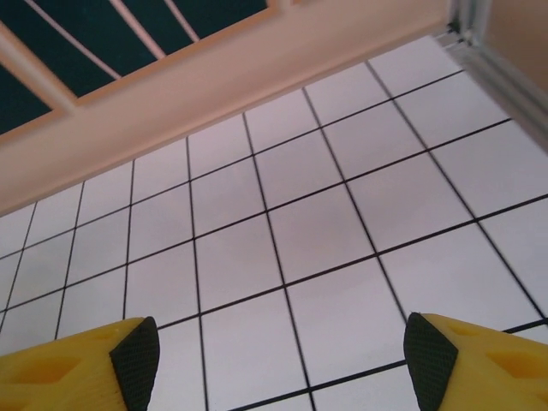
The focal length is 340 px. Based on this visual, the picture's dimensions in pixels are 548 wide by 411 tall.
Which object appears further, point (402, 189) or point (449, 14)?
point (449, 14)

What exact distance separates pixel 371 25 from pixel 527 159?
11.66 inches

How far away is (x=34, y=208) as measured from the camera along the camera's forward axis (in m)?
0.581

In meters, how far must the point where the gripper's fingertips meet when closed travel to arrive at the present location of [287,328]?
0.252

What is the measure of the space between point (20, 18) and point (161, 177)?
252mm

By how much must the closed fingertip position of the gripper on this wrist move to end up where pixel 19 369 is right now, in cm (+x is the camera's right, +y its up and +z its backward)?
(-5.2, 0.3, 2.8)

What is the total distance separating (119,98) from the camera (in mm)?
509

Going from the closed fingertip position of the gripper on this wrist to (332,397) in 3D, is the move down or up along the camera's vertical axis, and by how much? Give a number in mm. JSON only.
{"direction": "down", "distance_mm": 126}

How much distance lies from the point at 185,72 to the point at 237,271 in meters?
0.310

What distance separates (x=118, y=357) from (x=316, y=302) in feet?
0.915

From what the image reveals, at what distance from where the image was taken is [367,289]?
325 millimetres

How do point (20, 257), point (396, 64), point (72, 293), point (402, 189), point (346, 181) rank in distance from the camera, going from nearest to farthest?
point (402, 189), point (346, 181), point (72, 293), point (396, 64), point (20, 257)

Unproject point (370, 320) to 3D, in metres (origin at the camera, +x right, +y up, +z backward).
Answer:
(0.089, -0.102, -0.309)

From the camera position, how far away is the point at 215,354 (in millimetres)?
339

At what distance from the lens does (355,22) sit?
0.492 metres

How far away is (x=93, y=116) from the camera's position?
523mm

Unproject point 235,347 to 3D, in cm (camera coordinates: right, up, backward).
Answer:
(-3.8, -13.8, -33.7)

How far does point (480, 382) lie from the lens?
0.198 ft

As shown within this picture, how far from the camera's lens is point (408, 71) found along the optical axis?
1.518 ft

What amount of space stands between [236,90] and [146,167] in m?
0.189

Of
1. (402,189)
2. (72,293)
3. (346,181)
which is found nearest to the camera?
(402,189)

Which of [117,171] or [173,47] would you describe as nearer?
[173,47]

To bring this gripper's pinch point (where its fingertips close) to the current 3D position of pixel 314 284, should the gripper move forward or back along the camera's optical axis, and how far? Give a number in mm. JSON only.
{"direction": "forward", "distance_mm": 252}

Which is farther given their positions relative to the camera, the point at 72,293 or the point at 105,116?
the point at 105,116

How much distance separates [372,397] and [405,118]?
31.6cm

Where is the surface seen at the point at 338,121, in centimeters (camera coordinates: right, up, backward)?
(8.8, 11.9, -45.8)

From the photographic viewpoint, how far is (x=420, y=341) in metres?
0.083
